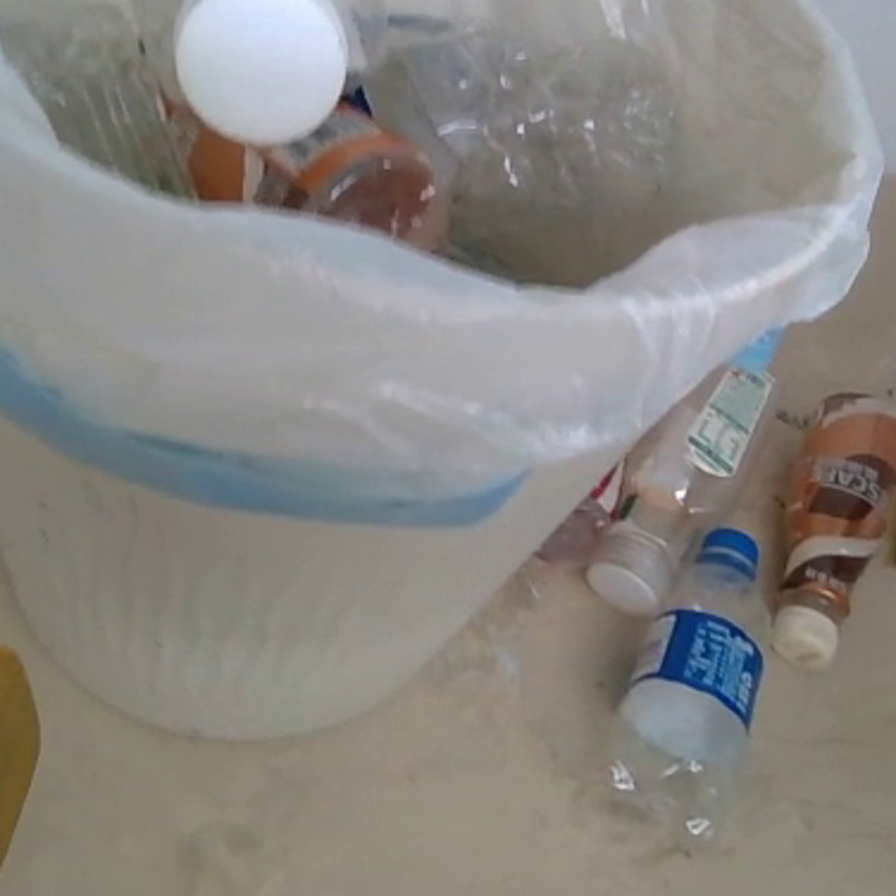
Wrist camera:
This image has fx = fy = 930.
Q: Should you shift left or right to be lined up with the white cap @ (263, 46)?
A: left
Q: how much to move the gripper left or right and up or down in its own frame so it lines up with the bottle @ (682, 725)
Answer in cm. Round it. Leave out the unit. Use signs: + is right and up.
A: (+9, -25)
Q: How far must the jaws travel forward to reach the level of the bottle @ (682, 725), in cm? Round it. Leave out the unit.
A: 22
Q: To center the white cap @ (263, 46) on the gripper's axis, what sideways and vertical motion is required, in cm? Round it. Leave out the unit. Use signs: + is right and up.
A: (-5, +4)
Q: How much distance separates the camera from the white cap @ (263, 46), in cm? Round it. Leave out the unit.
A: 21
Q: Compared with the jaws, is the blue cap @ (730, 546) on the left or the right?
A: right
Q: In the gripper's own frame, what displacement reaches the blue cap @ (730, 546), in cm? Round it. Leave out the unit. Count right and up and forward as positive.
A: (+13, -24, +32)
